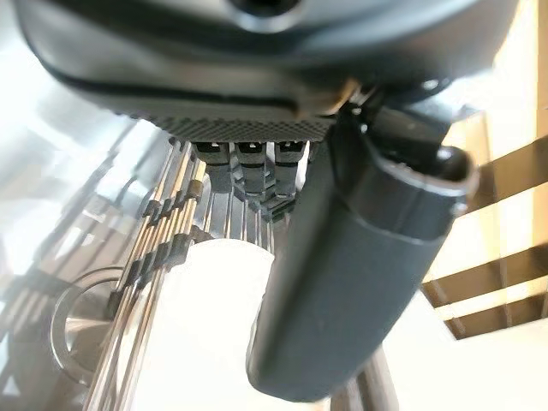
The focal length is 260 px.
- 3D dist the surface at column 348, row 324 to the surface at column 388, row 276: 18 mm
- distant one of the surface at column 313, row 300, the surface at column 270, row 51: the surface at column 313, row 300
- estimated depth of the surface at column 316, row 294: 62 mm
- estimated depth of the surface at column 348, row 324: 64 mm
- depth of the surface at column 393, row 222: 49 mm
